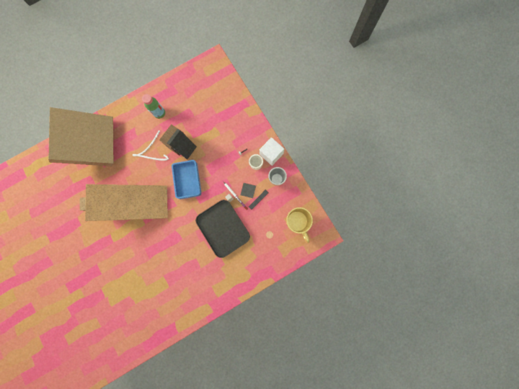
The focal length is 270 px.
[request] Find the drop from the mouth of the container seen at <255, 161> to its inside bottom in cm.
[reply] 3.1 cm
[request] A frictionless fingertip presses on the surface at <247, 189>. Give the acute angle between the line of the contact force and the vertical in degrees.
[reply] 0 deg
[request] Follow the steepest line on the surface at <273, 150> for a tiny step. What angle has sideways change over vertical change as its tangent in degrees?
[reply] 90 deg
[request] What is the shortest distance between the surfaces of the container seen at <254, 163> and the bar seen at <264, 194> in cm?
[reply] 7.4 cm
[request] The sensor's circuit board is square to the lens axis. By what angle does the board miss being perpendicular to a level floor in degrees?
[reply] 82 deg
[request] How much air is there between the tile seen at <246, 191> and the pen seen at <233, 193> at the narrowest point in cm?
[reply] 1.0 cm
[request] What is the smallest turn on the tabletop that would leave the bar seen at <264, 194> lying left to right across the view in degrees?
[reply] 45 deg
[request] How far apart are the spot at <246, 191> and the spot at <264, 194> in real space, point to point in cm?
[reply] 6.3 cm
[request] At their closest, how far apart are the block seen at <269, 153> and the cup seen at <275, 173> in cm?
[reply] 2.2 cm
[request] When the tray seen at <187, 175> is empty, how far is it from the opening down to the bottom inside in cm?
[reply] 1.9 cm
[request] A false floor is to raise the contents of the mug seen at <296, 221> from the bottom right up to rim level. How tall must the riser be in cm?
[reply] 6.7 cm
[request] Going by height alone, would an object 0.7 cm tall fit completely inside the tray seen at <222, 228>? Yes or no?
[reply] yes
